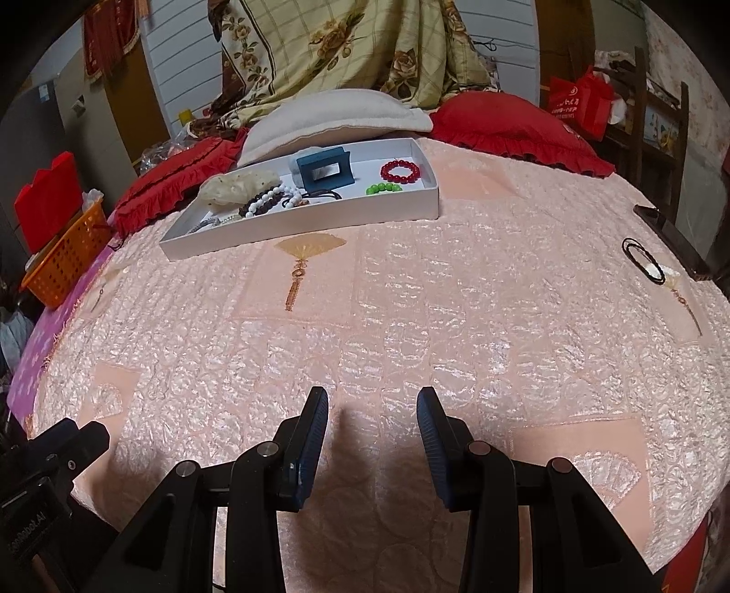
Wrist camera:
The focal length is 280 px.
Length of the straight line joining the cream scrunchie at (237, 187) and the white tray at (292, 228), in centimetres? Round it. about 16cm
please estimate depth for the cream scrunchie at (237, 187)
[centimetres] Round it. about 33cm
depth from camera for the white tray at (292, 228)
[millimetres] about 264mm
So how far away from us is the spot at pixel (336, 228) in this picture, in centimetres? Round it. about 26cm
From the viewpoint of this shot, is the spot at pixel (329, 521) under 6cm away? nope
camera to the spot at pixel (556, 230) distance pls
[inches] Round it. about 9in
